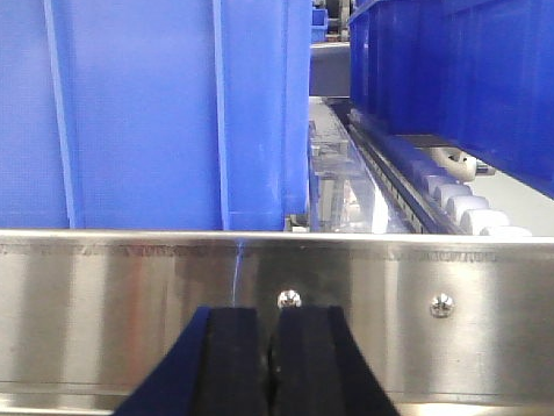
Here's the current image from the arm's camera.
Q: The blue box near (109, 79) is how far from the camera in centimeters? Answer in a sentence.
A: That's 23.7 cm.
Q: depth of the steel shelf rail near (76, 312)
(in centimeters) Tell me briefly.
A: Close to 23.5 cm.
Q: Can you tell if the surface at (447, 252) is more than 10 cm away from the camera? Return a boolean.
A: true
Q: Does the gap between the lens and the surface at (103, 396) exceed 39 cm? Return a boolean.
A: false
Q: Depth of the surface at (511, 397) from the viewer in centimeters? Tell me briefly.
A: About 23.2 cm from the camera.
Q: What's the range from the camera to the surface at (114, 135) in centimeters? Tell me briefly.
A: Somewhere near 24.6 cm.
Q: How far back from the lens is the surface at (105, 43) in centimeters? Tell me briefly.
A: 23.2 cm, roughly.
